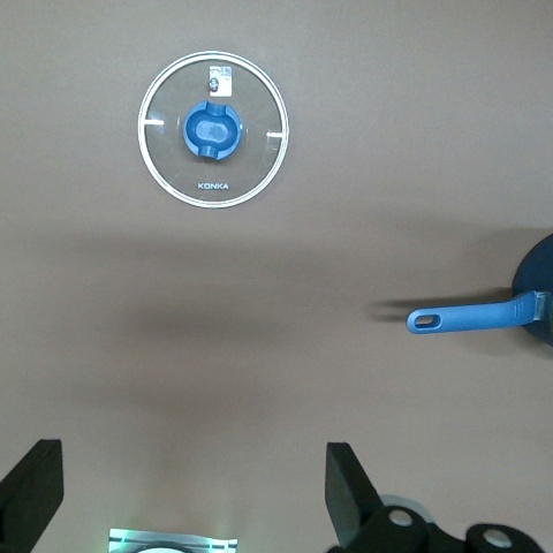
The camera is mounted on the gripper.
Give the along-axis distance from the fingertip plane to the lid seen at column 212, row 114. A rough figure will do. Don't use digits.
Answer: Thirty-two centimetres.
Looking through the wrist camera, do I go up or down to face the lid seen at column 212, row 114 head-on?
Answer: Up.
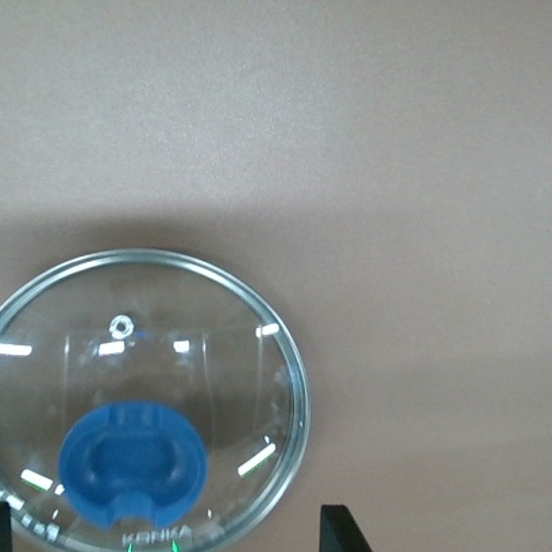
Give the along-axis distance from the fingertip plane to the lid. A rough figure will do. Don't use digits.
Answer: Ten centimetres.
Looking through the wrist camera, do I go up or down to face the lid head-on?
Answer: Up.
